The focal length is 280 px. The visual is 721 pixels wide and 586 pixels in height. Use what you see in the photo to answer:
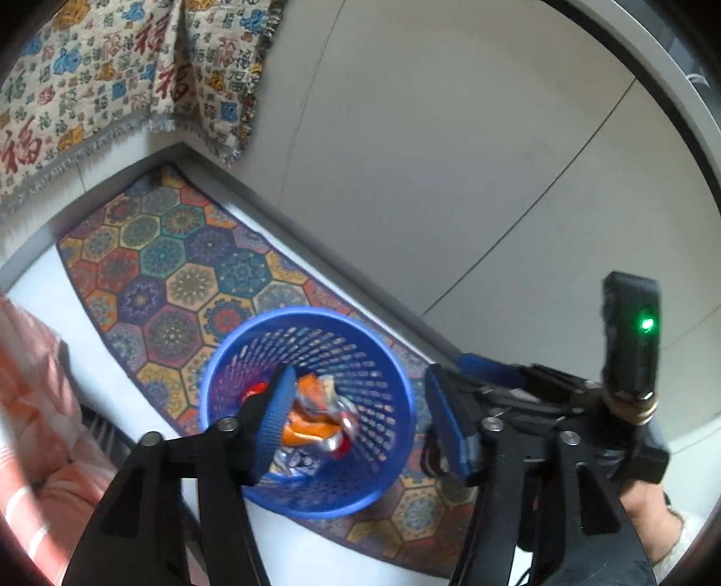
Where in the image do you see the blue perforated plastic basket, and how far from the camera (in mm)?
(306, 313), 353 mm

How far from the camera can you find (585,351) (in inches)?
16.52

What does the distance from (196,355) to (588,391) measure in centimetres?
61.9

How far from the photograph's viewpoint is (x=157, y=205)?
0.636 m

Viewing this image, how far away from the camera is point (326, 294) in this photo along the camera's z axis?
0.695 meters

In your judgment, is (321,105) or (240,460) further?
(321,105)

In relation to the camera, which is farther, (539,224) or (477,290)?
(477,290)

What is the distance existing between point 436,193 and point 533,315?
0.955 feet

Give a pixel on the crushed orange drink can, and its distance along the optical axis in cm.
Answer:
(311,419), 42.2 cm

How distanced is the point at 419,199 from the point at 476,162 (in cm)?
12.3

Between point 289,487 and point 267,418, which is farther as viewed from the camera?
point 289,487

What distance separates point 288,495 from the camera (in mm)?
299

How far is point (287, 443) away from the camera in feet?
1.353

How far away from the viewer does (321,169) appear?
0.508m

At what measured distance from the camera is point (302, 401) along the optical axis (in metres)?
0.434

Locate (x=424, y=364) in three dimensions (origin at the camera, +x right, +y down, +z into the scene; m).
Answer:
(0.167, 0.172, 0.687)

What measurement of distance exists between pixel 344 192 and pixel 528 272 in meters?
0.376

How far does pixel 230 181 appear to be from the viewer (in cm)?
69.0

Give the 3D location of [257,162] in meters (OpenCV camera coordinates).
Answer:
(-0.244, -0.321, 0.574)

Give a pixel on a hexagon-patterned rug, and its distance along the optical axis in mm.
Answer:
[180,280], 561 mm
